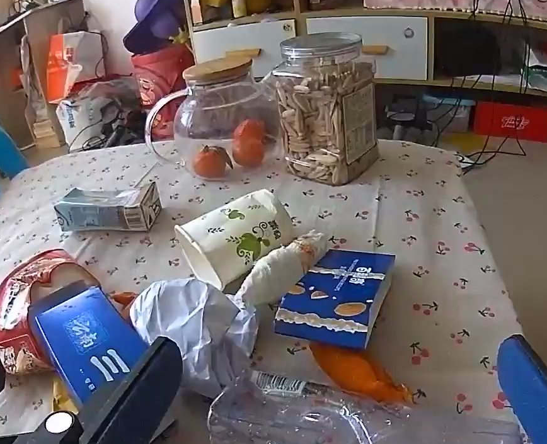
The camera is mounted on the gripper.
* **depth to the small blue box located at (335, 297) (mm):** 234
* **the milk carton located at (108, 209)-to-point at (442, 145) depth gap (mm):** 700
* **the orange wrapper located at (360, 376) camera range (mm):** 204
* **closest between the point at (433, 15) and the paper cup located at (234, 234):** paper cup located at (234, 234)
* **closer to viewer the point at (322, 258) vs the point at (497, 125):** point at (322, 258)
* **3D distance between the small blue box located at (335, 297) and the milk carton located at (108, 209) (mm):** 267
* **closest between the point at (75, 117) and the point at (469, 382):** point at (469, 382)
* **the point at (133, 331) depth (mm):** 229
